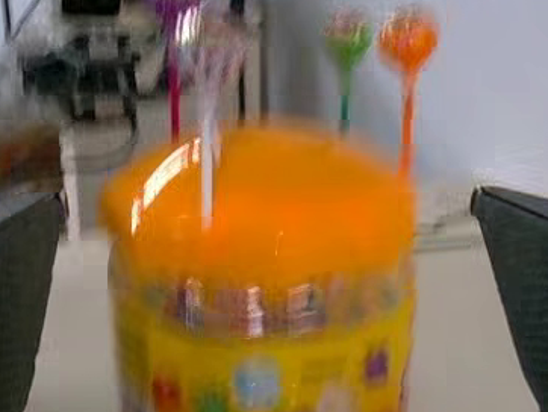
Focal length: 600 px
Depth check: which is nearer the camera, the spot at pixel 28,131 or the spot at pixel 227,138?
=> Looks like the spot at pixel 227,138.
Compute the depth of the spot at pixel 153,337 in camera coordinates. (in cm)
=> Depth: 23 cm.
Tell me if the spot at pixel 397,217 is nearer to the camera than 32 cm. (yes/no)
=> Yes
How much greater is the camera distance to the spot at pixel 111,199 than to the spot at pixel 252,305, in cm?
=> My estimate is 3 cm.
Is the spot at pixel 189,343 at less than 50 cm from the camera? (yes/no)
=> Yes
